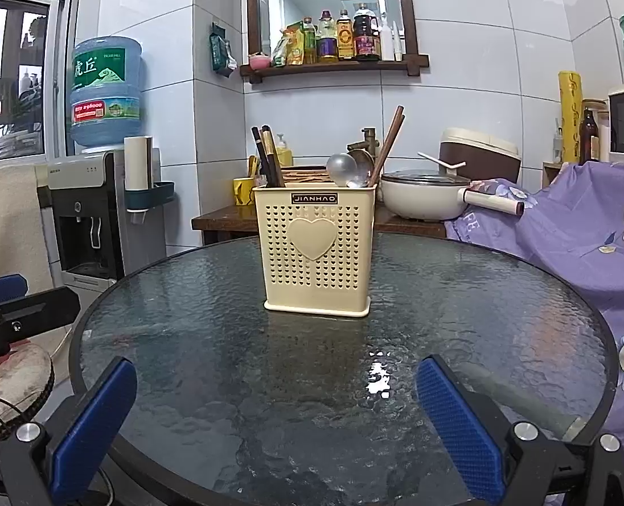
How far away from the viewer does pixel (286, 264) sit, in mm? 433 mm
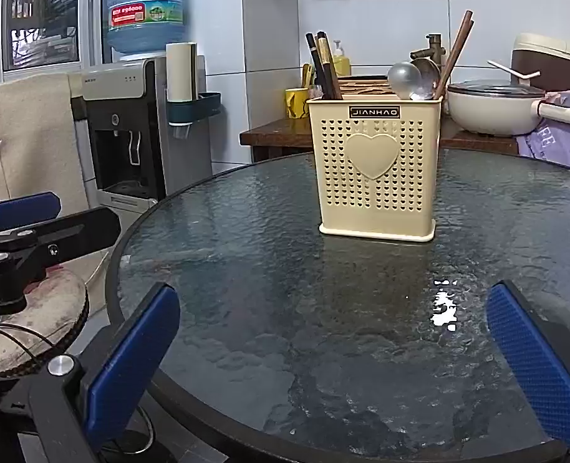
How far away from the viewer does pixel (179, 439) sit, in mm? 925 mm
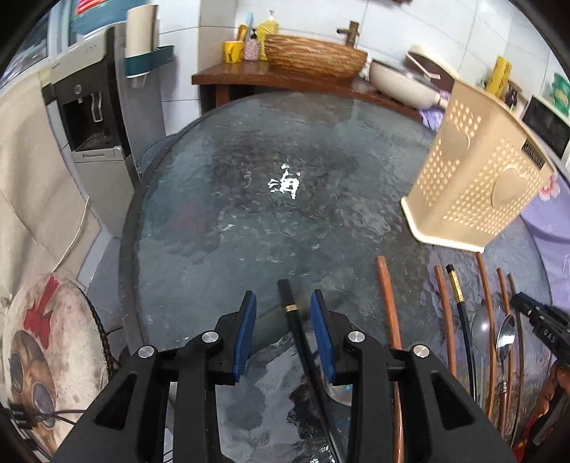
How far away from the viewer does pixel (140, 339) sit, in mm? 109 mm
